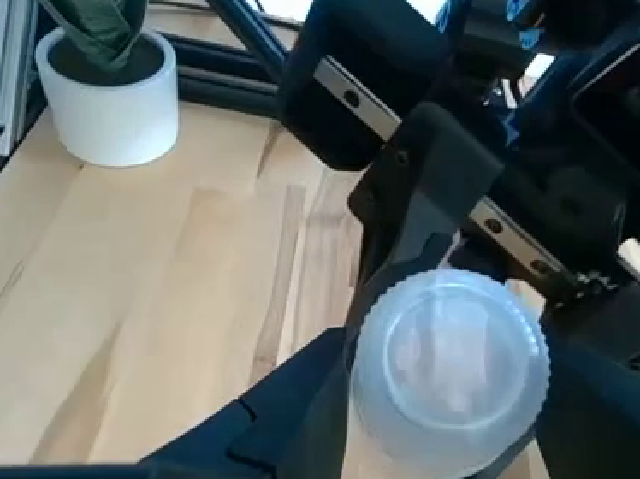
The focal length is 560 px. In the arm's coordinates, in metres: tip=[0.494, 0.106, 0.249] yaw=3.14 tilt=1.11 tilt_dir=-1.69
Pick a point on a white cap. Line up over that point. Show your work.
White cap: at (452, 353)
Where the gripper would land: (446, 348)
Gap right in the picture ≈ -0.005 m
Gap up in the picture ≈ -0.011 m
Picture right, in the arm's axes = (cos(yaw), sin(yaw)) = (cos(3.14), sin(3.14)) = (-1.000, 0.002)
Picture up, in the arm's axes = (-sin(yaw), cos(yaw)) = (-0.002, -1.000)
Move = gap right × picture right + gap up × picture up = -0.005 × (-1.000, 0.002) + (-0.011) × (-0.002, -1.000) = (0.005, 0.011) m
Target = tip + move = (0.494, 0.106) + (0.005, 0.011) = (0.499, 0.117) m
Distance to move = √(0.005² + 0.011²) = 0.012 m
Lined up already (within 0.02 m)? 0.012 < 0.02, so yes
